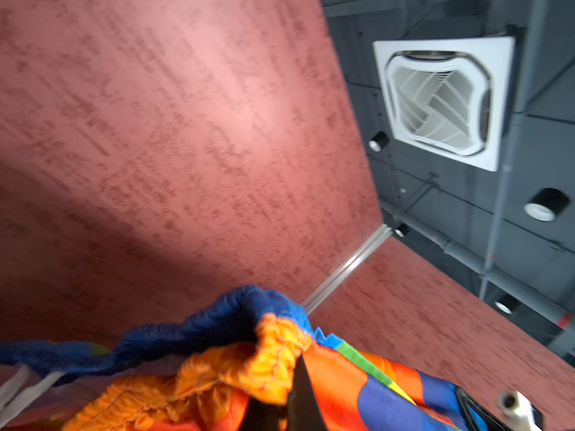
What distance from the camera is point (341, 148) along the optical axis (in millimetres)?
654

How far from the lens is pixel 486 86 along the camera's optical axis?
142.0cm

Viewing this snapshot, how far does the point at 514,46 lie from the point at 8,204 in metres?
1.95

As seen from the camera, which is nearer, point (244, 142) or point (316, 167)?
point (244, 142)

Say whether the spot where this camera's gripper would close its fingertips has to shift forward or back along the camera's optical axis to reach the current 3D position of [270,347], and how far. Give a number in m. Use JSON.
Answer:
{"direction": "back", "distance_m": 0.027}

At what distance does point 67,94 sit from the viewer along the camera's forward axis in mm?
357

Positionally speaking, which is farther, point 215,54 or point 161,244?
point 161,244

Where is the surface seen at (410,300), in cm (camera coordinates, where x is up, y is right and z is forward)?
(-26.8, 41.3, 83.0)

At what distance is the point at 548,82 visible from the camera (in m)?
1.55

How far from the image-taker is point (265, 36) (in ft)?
1.46

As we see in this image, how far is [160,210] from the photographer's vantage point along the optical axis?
0.50 m

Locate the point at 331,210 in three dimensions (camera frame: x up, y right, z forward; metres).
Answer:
(0.014, 0.138, 0.765)

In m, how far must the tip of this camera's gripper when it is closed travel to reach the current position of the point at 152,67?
0.46

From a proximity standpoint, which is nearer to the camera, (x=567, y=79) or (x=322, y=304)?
(x=322, y=304)

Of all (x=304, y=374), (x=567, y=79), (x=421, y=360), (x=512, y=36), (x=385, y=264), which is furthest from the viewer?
(x=567, y=79)

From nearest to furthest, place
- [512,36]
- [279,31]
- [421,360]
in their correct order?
[279,31] < [421,360] < [512,36]

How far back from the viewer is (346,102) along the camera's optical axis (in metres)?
0.59

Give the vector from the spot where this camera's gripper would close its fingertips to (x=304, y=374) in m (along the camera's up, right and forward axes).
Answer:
(0.005, 0.009, -0.020)

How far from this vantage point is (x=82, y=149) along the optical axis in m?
0.40

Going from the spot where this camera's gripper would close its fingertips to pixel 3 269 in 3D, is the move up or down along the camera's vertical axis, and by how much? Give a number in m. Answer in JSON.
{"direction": "down", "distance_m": 0.039}

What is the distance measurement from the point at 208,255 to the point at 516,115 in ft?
6.37

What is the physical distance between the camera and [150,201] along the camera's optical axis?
1.591 feet

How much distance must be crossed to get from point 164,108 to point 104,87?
0.288ft

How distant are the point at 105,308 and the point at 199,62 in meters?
0.54

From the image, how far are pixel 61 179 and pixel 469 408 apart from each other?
712mm

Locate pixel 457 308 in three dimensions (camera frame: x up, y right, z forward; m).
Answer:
(-0.265, 0.517, 0.755)

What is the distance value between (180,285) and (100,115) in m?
0.40
